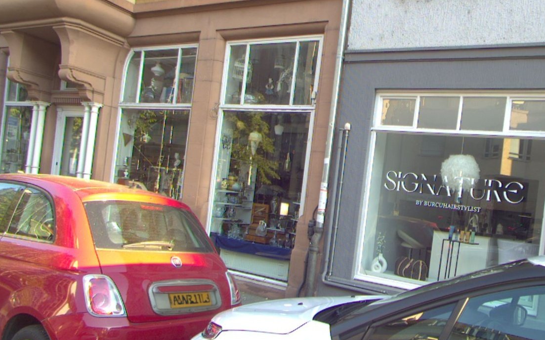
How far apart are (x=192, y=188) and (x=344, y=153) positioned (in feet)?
9.57

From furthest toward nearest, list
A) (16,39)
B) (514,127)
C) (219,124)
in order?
(16,39) → (219,124) → (514,127)

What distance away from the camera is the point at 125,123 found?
1006cm

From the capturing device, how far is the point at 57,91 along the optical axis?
1081 cm

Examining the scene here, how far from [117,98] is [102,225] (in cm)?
691

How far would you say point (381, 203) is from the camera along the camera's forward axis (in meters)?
6.99

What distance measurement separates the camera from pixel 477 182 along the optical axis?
5738mm

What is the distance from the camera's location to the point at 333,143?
6787 millimetres

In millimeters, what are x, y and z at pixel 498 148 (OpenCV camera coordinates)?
(4343, -415, 8932)

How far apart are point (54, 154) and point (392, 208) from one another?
706 cm

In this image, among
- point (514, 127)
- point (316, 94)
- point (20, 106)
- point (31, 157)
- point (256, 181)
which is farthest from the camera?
point (31, 157)

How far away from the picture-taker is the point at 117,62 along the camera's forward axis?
9.92 m

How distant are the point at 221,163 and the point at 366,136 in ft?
9.26

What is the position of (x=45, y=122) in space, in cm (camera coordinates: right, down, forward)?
(-445, -88, 1069)

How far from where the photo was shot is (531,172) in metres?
9.97

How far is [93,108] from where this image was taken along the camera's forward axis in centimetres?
978

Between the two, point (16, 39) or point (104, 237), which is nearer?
point (104, 237)

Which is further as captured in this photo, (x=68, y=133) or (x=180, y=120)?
(x=180, y=120)

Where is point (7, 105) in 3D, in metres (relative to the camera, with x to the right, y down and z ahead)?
(-5.99, -1.37, 12.44)

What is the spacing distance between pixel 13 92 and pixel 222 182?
6776 millimetres

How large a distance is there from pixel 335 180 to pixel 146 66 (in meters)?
4.76

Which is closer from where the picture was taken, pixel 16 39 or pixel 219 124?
pixel 219 124

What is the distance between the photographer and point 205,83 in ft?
28.0
